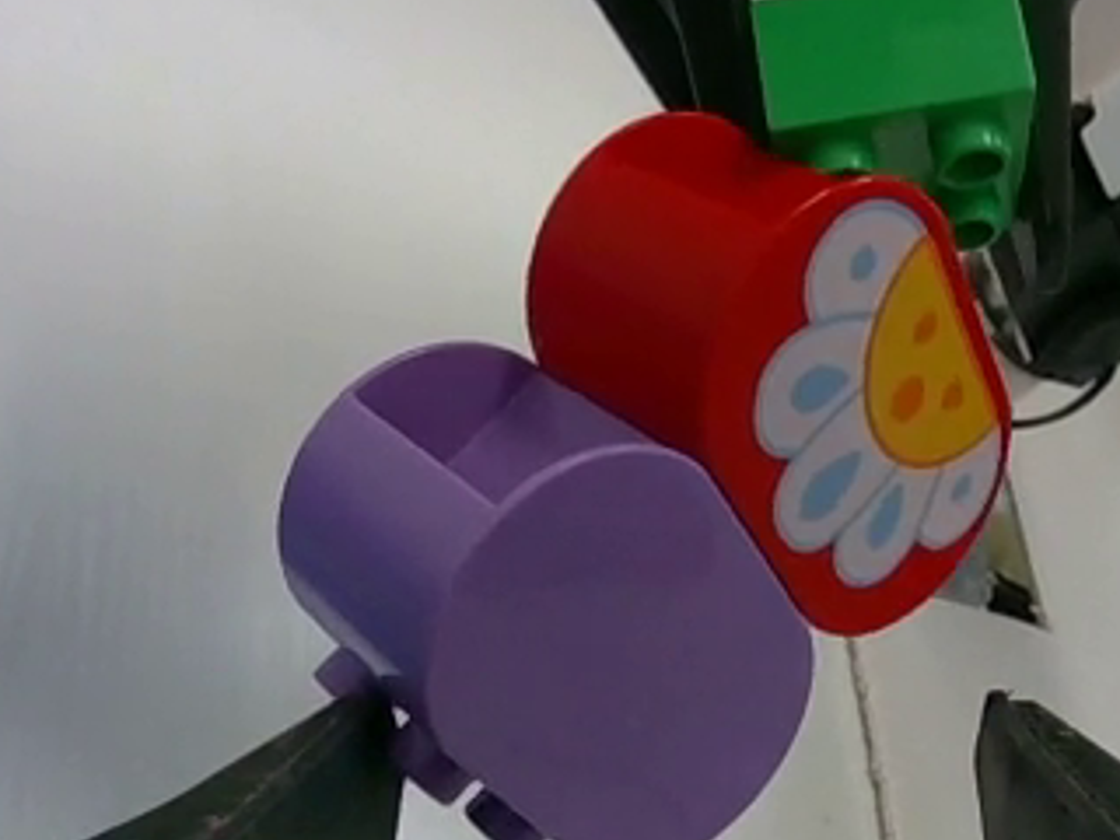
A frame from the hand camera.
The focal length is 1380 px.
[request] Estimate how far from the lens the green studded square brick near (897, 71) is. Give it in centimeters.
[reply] 16.4 cm
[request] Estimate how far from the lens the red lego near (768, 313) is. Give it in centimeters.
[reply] 14.2 cm
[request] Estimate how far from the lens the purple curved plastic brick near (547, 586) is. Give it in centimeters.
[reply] 13.4 cm
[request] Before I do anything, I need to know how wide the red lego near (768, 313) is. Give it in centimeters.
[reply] 3.9 cm
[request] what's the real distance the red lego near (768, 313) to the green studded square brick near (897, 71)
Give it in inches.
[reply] 1.7 in
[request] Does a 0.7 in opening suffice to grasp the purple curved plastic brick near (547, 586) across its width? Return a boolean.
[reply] false
